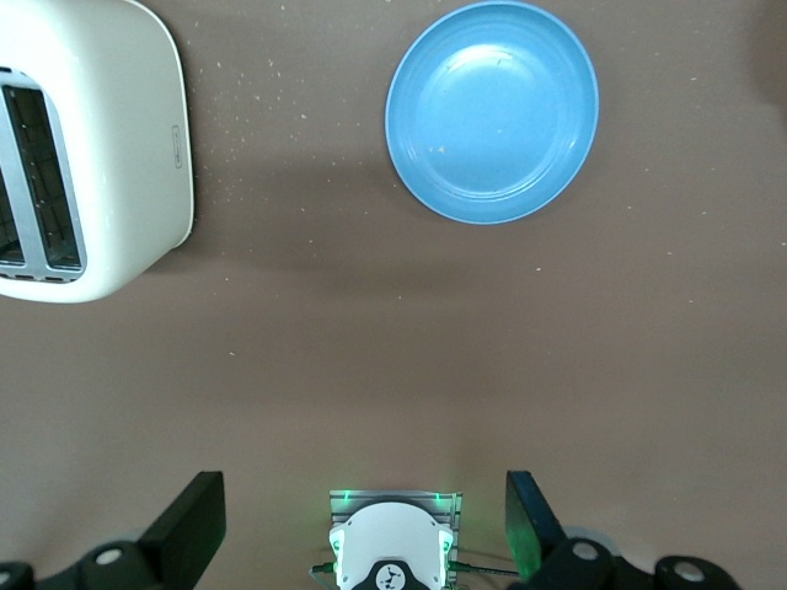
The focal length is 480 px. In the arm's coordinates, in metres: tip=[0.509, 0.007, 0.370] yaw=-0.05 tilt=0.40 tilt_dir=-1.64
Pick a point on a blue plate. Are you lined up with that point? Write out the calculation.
Blue plate: pixel (493, 105)
Where the gripper would land: (388, 189)
Offset right in the image ~ 0.103 m
Offset up in the image ~ 0.080 m
Image right, in the arm's axes = (cos(yaw), sin(yaw)) = (cos(-0.05), sin(-0.05)) = (0.999, -0.050)
Image up, in the arm's axes = (-sin(yaw), cos(yaw)) = (0.050, 0.999)
Move = offset right * image right + offset up * image up = 0.103 * (0.999, -0.050) + 0.080 * (0.050, 0.999) = (0.107, 0.075) m
Goal = tip + move = (0.509, 0.007) + (0.107, 0.075) = (0.616, 0.082) m
Length of the move = sqrt(0.107**2 + 0.075**2) = 0.131 m
Lined up (within 0.02 m)? 0.131 >= 0.02, so no
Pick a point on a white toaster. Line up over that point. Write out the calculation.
White toaster: pixel (96, 184)
Where the gripper would land: (388, 189)
Offset right in the image ~ -0.200 m
Offset up in the image ~ 0.051 m
Image right, in the arm's axes = (cos(yaw), sin(yaw)) = (cos(-0.05), sin(-0.05)) = (0.999, -0.050)
Image up, in the arm's axes = (-sin(yaw), cos(yaw)) = (0.050, 0.999)
Move = offset right * image right + offset up * image up = -0.200 * (0.999, -0.050) + 0.051 * (0.050, 0.999) = (-0.197, 0.061) m
Goal = tip + move = (0.509, 0.007) + (-0.197, 0.061) = (0.312, 0.068) m
Length of the move = sqrt((-0.197)**2 + 0.061**2) = 0.206 m
Lined up before the move (within 0.02 m)? 0.206 >= 0.02, so no
